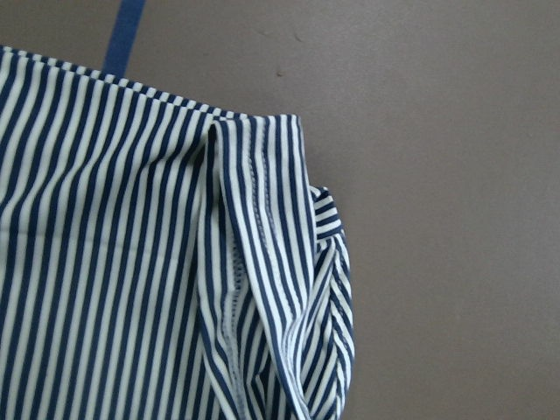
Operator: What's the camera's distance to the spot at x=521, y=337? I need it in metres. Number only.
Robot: 0.235
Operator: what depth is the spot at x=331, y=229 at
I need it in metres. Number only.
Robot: 0.198
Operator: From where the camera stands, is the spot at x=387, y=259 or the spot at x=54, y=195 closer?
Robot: spot at x=54, y=195
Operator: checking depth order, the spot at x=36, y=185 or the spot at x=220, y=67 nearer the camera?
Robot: spot at x=36, y=185
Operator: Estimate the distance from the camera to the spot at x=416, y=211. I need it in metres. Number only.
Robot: 0.220
